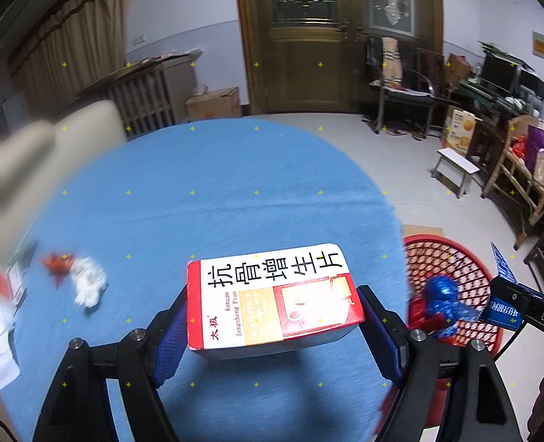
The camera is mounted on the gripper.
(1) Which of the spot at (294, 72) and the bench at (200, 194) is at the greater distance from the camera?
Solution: The spot at (294, 72)
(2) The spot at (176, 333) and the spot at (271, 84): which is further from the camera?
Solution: The spot at (271, 84)
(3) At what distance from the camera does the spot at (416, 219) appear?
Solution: Around 43.0 inches
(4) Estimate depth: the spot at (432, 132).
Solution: Around 76.8 inches
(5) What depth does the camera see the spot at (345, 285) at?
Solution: Around 4.0 inches
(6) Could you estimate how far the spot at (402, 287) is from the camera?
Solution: Around 8.0 inches
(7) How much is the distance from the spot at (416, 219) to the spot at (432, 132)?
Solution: Around 63.2 inches
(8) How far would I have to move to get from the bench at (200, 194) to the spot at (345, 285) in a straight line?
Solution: Around 11.7 inches
